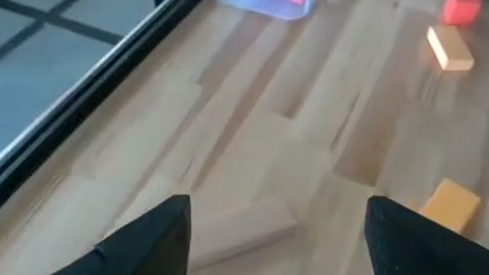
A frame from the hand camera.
### How much more must the gripper move forward for its fingers to be level with the plain wood plank @ (241, 230) in mm?
190 mm

### Determine the left-right offset of the plain wood plank @ (241, 230) from the fingertips. (in mm)
left 15 mm

### How far does the hand need to go straight ahead to be even with the orange block @ (450, 204) in mm?
191 mm

### Would you say the orange block @ (450, 204) is left or right of the gripper?
right

### Up-down offset from the TCP line to the plain wood plank @ (241, 230), per the wrist camera in mm?
down 119 mm

